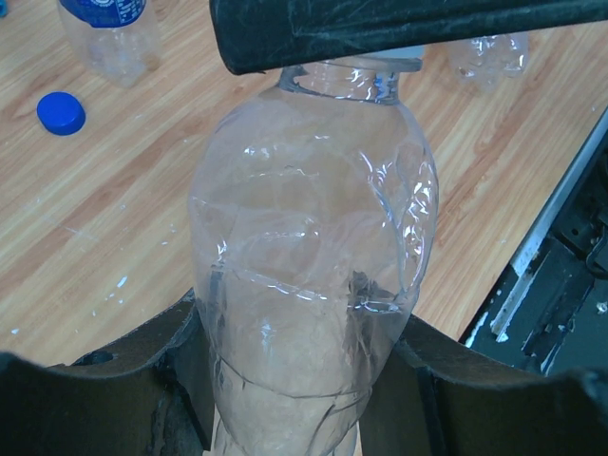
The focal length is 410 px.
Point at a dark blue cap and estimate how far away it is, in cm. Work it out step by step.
Location: (61, 114)
Edge pixels: (48, 94), (73, 132)
Span in pixels = sqrt((73 - 48)^2 + (132 - 94)^2) = 45 px
True span: about 3.2 cm
Depth = focal length * true span / span in pixels = 410 * 3.2 / 45 = 29.2 cm
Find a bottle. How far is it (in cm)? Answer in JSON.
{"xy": [111, 26], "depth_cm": 25.7}
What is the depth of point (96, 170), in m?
0.297
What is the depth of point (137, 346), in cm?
8.1
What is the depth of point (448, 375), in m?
0.065
